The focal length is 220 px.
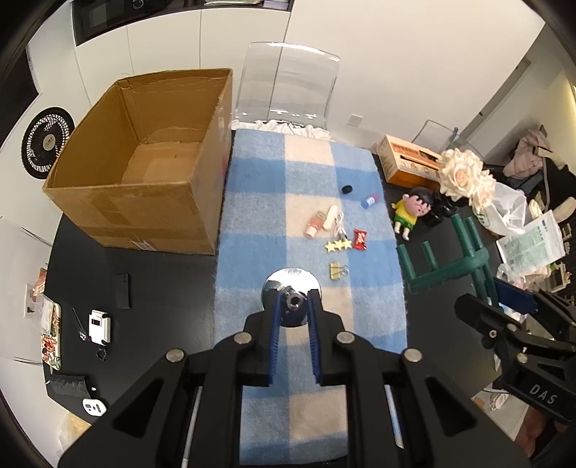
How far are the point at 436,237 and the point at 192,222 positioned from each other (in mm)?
584

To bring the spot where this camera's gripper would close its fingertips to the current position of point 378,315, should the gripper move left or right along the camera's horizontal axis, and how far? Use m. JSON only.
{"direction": "right", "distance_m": 0.172}

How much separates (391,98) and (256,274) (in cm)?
131.2

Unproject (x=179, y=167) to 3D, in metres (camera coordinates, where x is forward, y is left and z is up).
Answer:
(0.428, 0.251, 0.157)

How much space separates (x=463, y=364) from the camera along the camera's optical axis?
38.9 centimetres

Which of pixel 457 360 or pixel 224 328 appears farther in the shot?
pixel 457 360

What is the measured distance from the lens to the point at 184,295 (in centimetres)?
34.6

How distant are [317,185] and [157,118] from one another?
0.411 meters

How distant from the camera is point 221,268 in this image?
376 mm

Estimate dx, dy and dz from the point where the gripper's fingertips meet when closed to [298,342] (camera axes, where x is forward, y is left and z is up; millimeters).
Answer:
(223, -9, -146)

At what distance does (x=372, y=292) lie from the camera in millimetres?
417

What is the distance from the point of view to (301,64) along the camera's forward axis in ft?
2.765

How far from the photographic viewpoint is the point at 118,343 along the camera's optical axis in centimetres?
27.9

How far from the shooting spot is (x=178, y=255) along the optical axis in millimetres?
369

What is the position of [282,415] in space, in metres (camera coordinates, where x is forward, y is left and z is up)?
(0.294, 0.018, -0.309)

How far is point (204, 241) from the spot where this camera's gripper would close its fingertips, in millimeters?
239

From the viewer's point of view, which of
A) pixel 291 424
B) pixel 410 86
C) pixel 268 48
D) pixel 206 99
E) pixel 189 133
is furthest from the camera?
pixel 410 86

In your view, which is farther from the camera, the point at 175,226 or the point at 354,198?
the point at 354,198

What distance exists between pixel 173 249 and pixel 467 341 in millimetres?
745

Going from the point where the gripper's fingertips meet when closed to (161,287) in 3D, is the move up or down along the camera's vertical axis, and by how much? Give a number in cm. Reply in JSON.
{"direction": "down", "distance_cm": 5.5}

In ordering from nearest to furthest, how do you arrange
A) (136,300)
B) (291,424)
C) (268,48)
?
1. (291,424)
2. (136,300)
3. (268,48)

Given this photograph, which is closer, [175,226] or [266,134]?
[175,226]

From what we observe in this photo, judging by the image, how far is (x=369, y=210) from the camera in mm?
495

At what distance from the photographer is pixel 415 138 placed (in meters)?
1.333

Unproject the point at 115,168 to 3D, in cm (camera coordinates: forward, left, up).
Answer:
(35.4, 39.1, 15.3)

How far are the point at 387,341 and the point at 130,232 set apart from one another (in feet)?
1.652

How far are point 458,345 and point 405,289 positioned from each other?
0.252 m
